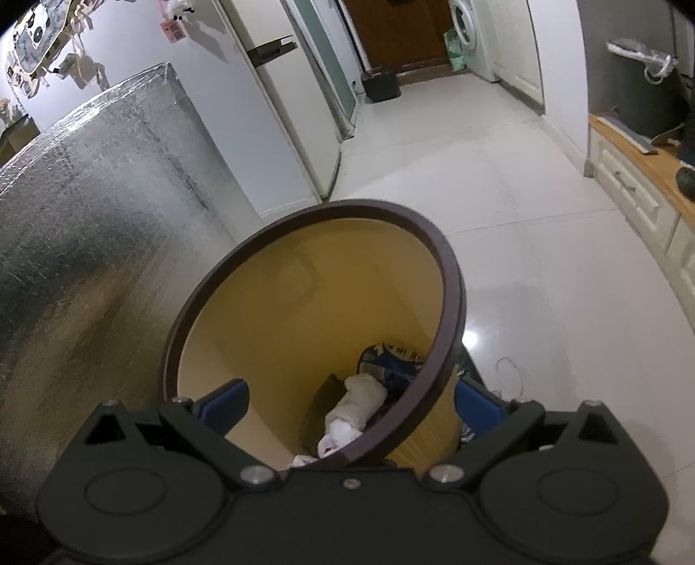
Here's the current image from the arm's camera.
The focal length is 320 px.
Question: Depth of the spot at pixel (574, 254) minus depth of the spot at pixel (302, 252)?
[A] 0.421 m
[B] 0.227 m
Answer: A

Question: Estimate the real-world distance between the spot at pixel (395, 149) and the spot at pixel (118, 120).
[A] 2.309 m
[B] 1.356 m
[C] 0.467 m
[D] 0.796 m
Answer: B

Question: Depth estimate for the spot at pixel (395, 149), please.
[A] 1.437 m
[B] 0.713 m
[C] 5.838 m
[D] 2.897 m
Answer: A

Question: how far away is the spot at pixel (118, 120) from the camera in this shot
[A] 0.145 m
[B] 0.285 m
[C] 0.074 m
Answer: B

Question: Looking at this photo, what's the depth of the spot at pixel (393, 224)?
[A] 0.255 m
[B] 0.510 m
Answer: A

